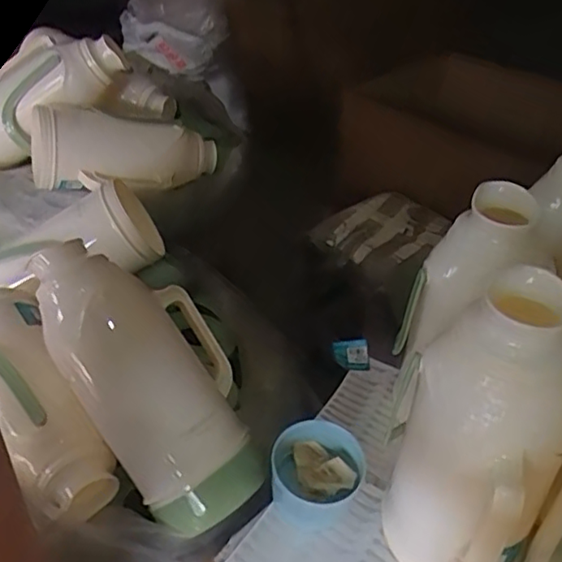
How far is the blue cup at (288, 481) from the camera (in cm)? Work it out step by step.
Endpoints: (314, 418), (314, 530)
Physical span ~ 12.9 cm
Span in the image = 530 - 418 = 112 px
Focal length ~ 600 px
Distance = focal length * physical span / span in the image = 600 * 12.9 / 112 = 69.1 cm
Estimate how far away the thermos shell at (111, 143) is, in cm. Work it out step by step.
Endpoints: (30, 146), (216, 149)
Physical span ~ 36.5 cm
Span in the image = sqrt((216 - 30)**2 + (149 - 146)**2) = 186 px
Distance = focal length * physical span / span in the image = 600 * 36.5 / 186 = 117.7 cm
